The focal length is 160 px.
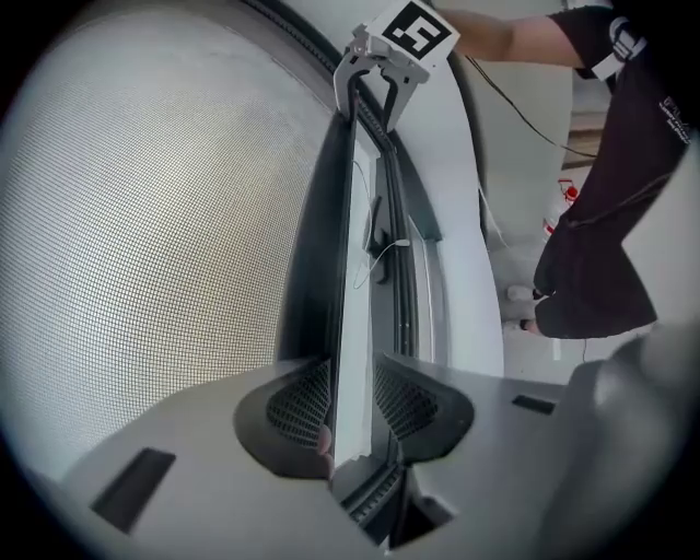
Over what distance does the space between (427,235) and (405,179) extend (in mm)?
456

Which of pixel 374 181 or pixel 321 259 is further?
pixel 374 181

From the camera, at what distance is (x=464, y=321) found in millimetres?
748

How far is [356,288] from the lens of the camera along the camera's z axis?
0.29 meters

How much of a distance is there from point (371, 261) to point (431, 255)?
786 mm

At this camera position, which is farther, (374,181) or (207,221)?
(374,181)

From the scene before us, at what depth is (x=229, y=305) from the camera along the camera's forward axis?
134 millimetres

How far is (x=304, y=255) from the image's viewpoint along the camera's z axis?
0.11 metres

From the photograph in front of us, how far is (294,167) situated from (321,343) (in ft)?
0.71

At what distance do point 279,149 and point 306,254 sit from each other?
19.5 cm

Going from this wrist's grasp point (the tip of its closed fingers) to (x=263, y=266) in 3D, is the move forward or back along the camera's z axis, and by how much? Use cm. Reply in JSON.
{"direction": "forward", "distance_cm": 5.0}

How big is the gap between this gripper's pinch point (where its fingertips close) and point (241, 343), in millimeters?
109

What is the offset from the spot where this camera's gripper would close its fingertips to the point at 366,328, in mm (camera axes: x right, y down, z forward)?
(23, 40, 183)

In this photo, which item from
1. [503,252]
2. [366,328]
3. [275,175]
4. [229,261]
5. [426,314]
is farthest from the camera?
[503,252]

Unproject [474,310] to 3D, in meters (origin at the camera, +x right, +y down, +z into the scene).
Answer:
(0.647, 0.170, 0.734)

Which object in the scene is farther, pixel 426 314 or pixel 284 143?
pixel 426 314

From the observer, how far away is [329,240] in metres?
0.12

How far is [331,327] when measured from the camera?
107 mm

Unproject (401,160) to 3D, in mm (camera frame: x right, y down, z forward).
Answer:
(192, -433, 519)

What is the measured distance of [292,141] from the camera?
195 millimetres

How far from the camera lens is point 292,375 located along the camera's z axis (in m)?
0.06

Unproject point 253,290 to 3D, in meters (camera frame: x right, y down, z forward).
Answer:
(-0.094, 0.012, 0.147)

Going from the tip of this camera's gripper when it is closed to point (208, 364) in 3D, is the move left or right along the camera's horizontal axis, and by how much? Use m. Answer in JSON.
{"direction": "left", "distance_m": 0.128}

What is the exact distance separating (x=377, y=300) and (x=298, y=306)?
0.718 feet

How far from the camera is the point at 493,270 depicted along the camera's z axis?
0.95 meters

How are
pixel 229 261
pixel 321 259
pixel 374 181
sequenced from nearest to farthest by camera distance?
pixel 321 259
pixel 229 261
pixel 374 181

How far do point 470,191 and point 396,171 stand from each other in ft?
1.57
